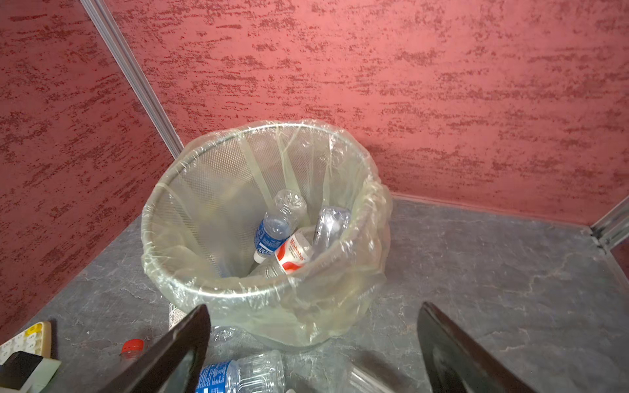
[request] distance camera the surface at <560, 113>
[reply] around 0.390 m
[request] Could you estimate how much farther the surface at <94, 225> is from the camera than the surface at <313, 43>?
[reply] around 0.172 m
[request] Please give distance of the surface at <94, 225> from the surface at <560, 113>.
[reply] around 1.086 m
